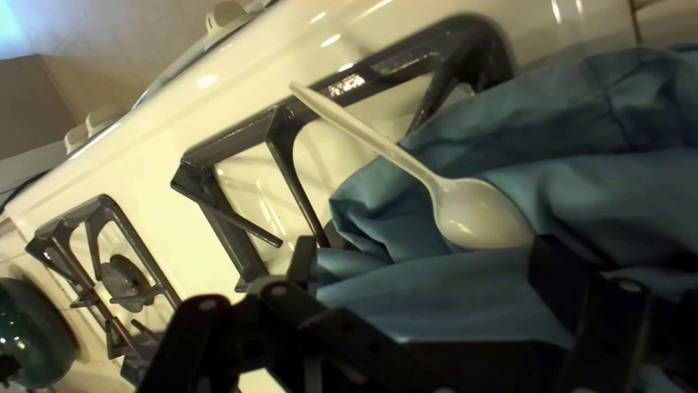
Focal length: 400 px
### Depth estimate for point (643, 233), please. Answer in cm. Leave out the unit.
14.8

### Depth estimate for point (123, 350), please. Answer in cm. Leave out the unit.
59.6

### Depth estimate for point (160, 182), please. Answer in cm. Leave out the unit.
37.2

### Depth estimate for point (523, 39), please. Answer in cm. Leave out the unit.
17.6

